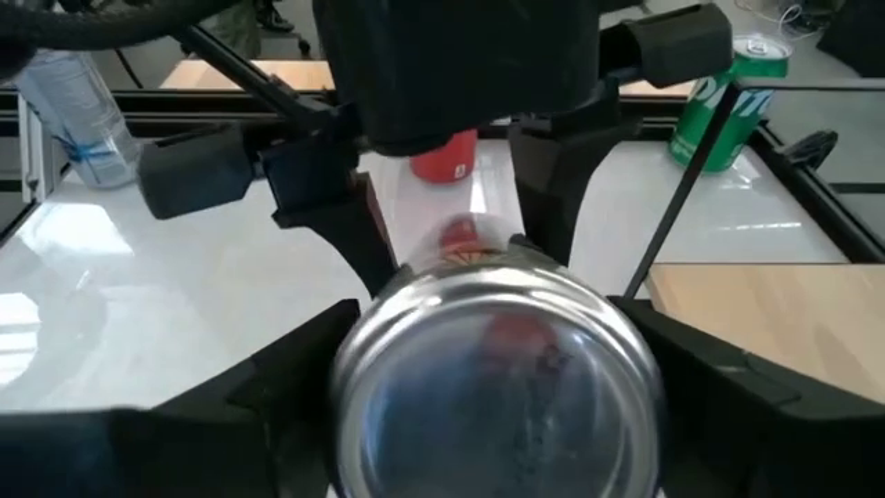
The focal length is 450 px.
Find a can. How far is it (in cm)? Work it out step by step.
Location: (499, 392)
Opposite edges: (336, 356), (651, 356)
Apparent size = 651 - 336 = 315 px
True size: about 5.1 cm
Distance = focal length * true size / apparent size = 450 * 5.1 / 315 = 7.3 cm
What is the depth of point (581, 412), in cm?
6.9
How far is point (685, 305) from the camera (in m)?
0.290
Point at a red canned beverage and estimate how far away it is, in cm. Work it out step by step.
Location: (440, 166)
Opposite edges: (419, 177), (474, 148)
Apparent size = sqrt((474 - 419)^2 + (177 - 148)^2) = 62 px
True size: about 6.0 cm
Distance = focal length * true size / apparent size = 450 * 6.0 / 62 = 43.5 cm
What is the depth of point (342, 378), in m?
0.072
